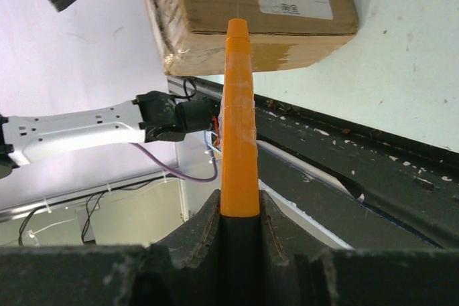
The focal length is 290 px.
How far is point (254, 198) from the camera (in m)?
0.109
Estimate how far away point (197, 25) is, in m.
0.200
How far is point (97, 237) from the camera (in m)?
0.846
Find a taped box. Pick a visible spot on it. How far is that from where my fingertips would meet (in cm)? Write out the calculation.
Where the fingertips would meet: at (241, 195), depth ≈ 14.9 cm
Taped box: at (299, 28), depth ≈ 23.9 cm
Forward = object depth − fingertip depth = 23.9 − 14.9 = 9.0 cm
Right of the fingertips ≈ 4.8 cm
Down from the fingertips ≈ -12.8 cm
Straight-line distance = √(forward² + right² + down²) = √(9.0² + 4.8² + (-12.8)²) = 16.4 cm
